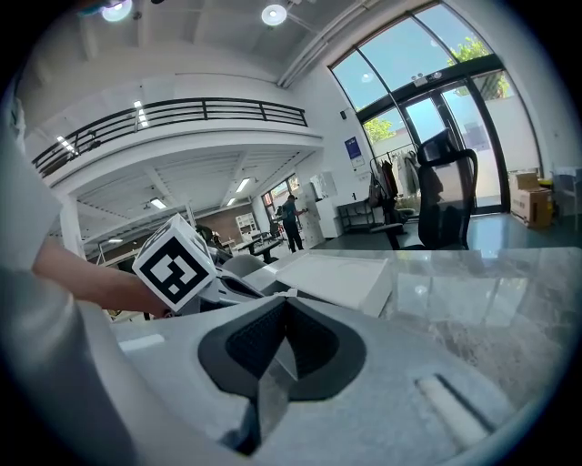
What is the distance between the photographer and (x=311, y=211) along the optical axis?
3709 millimetres

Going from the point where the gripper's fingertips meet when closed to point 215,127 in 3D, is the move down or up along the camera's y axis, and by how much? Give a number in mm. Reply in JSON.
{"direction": "up", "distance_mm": 1762}

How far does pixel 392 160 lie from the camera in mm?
2138

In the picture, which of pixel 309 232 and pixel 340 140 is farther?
pixel 309 232

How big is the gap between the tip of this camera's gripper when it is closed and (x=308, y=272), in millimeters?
233

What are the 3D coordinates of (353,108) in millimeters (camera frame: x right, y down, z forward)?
(1503, -2849, 2411)

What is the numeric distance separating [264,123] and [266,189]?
3014 mm

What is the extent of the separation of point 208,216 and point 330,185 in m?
4.575

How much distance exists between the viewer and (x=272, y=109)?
2.693 metres

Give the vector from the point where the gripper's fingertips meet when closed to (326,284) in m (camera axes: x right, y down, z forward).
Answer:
(0.082, 0.053, 0.149)

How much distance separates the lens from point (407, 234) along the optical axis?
1995mm

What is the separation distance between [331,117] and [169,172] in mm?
3967

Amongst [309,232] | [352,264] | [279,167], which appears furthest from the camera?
[279,167]

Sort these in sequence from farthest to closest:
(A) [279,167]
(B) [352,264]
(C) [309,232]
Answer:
(A) [279,167]
(C) [309,232]
(B) [352,264]

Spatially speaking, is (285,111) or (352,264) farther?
(285,111)

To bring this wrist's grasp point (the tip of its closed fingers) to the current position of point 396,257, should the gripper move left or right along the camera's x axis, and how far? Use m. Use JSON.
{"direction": "right", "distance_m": 0.346}

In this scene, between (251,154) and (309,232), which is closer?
(251,154)

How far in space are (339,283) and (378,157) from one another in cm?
326.1

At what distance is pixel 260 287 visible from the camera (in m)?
0.482

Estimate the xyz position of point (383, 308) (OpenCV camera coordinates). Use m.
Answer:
(0.185, 0.154, 0.217)

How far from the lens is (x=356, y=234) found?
2952 millimetres

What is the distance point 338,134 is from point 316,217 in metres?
2.214

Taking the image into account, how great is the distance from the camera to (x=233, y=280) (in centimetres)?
21.2

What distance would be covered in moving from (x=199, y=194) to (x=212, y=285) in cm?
498.7

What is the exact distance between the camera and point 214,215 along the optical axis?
16.631ft

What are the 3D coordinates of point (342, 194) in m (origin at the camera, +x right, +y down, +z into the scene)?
(1.355, -0.922, 3.297)

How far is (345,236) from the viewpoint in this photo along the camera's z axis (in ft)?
10.316
